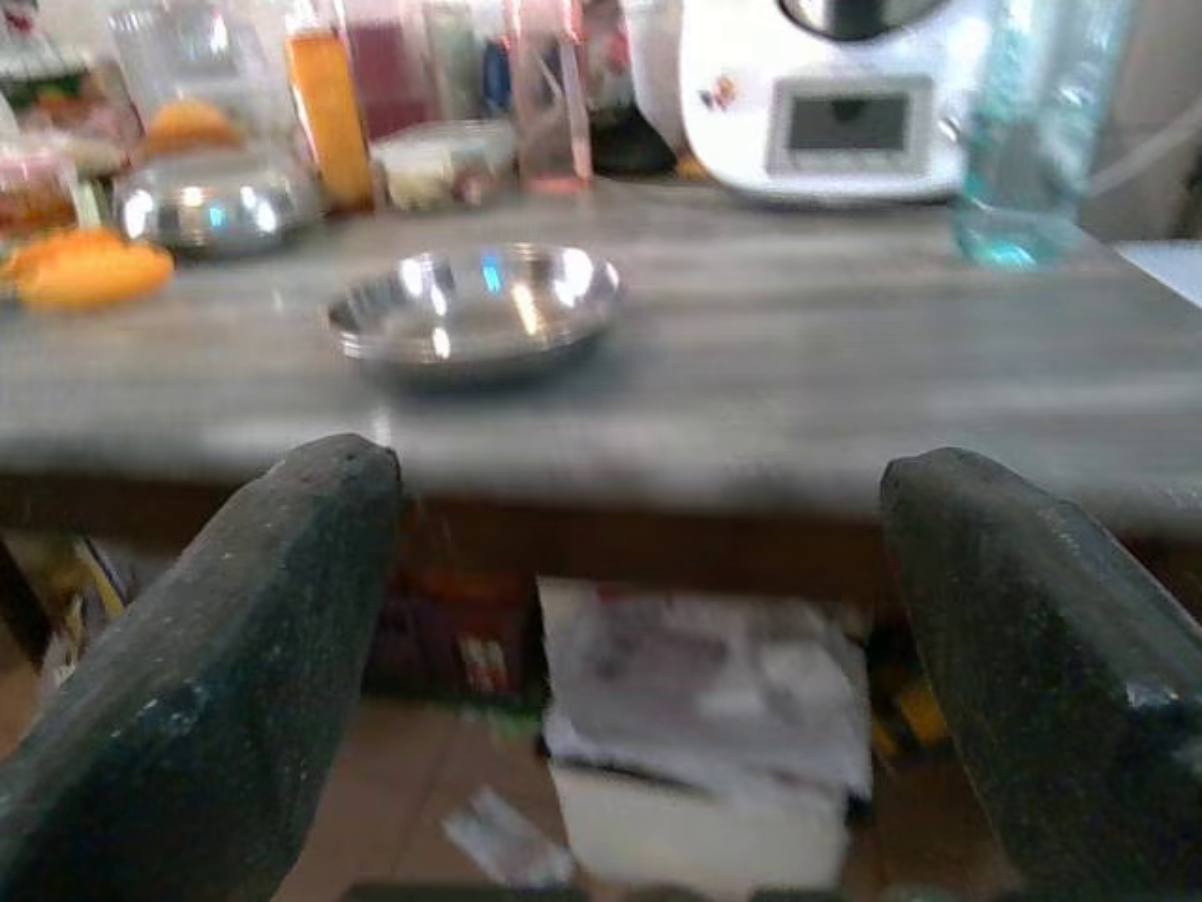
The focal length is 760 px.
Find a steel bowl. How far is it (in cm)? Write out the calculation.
Pixel: (481, 314)
Opposite edges: (336, 331), (617, 300)
Size in the image = sqrt((617 - 336)^2 + (331 - 300)^2) = 283 px
Physical size ≈ 13.9 cm
Distance from the camera = focal length * physical size / size in the image = 760 * 13.9 / 283 = 37.3 cm
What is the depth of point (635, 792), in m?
0.77
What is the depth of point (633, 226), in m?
0.61
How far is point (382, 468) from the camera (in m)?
0.10
